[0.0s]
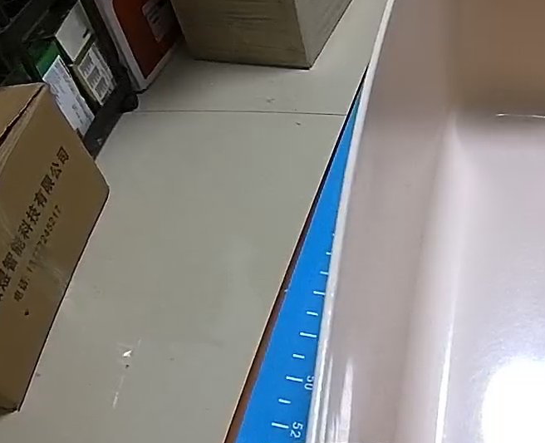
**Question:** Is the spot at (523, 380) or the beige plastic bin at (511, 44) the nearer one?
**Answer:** The spot at (523, 380).

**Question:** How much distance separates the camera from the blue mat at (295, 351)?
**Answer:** 233 millimetres.

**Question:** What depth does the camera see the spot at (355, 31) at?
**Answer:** 1102 millimetres.

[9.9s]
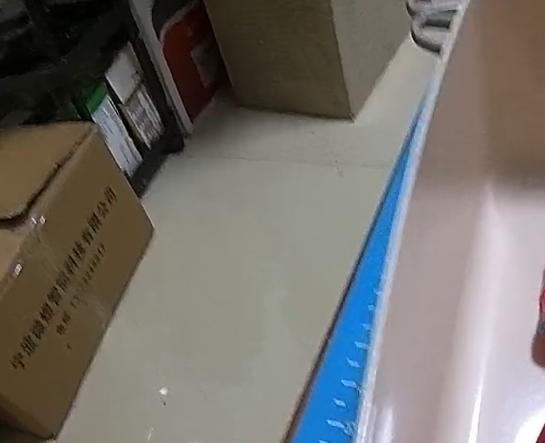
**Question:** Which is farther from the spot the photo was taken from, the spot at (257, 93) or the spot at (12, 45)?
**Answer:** The spot at (257, 93).

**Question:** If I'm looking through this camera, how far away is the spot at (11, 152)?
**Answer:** 866 millimetres.

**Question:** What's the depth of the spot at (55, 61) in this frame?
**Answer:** 853 millimetres.

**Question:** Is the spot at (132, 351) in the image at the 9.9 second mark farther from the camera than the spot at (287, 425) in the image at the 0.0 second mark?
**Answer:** Yes.

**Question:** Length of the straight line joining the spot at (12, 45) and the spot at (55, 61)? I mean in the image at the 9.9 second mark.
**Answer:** 115 millimetres.

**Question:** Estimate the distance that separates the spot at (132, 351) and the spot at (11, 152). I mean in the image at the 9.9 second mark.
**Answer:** 347 millimetres.

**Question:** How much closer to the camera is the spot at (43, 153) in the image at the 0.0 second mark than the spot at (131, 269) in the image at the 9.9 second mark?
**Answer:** 146 millimetres.

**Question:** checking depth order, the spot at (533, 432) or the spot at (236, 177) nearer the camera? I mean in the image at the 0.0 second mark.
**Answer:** The spot at (533, 432).

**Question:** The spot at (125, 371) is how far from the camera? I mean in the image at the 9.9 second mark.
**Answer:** 846 millimetres.

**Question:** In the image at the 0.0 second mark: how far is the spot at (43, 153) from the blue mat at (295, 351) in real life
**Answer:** 678 millimetres.

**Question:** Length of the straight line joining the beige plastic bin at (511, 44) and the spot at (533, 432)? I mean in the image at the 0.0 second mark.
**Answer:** 173 millimetres.

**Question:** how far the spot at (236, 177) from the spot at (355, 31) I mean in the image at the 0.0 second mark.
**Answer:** 385 millimetres.

